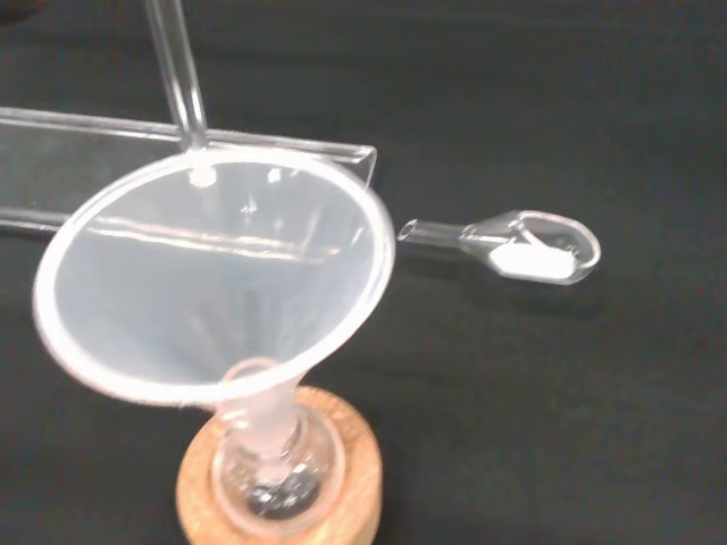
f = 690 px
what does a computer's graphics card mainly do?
it mainly handles the work of drawing images and video for the screen.
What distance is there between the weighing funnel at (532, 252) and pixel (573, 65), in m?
0.217
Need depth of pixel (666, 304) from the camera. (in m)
0.368
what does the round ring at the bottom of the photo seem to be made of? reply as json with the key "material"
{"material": "cork"}
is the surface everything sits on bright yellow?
no, it's black
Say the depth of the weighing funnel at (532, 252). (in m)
0.375
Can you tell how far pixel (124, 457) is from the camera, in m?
0.313
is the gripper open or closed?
i can't tell, because no gripper fingers are visible in the photo.
